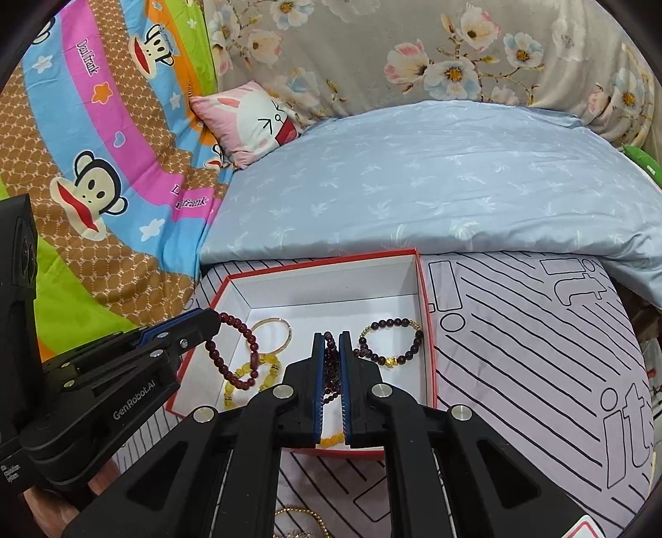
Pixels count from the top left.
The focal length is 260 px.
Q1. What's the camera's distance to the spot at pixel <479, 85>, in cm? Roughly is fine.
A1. Around 64 cm.

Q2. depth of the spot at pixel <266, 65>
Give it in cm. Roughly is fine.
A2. Around 74 cm.

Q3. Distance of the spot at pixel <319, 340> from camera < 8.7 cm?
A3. No.

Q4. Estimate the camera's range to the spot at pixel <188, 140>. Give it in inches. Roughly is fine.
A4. Around 25 in.

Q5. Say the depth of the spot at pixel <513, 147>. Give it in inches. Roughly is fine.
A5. Around 17 in.

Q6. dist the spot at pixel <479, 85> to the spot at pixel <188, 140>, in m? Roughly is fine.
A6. Around 1.05 m.

